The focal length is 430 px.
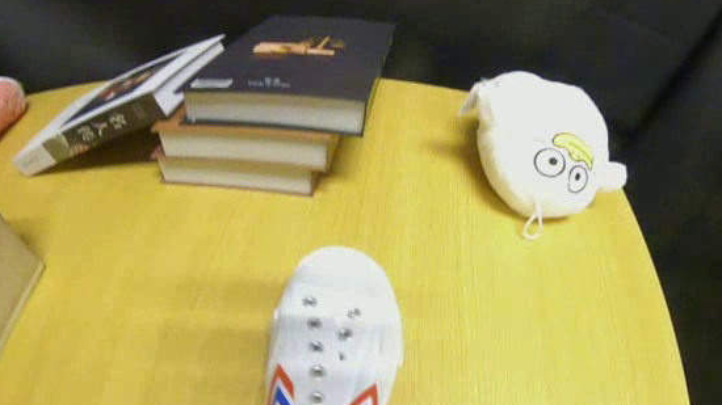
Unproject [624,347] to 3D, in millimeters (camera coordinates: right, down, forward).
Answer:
(226, 128, 298)

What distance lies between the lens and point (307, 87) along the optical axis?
350 millimetres

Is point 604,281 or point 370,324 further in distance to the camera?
point 604,281

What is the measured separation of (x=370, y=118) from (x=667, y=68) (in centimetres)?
61.5

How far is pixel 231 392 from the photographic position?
261 millimetres

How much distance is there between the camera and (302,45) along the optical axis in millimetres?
442

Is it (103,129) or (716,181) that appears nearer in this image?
(103,129)

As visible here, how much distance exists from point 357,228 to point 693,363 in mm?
704

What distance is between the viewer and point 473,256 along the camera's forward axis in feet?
1.20

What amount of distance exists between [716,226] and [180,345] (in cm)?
84.1

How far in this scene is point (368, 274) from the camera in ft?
0.97

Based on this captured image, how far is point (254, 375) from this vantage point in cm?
27.2

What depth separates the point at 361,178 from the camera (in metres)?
0.44

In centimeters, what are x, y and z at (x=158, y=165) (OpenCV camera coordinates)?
(-22.3, -6.1, 44.8)

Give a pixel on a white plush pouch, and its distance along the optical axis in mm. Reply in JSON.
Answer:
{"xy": [544, 144], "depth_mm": 377}

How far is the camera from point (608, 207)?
1.440 feet

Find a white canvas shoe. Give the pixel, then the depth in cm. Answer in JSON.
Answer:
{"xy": [328, 361], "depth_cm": 23.6}

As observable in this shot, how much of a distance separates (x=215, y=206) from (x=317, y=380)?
0.24 m

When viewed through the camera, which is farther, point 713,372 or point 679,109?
point 679,109

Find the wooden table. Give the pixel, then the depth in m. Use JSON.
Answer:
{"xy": [544, 361], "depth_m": 0.287}
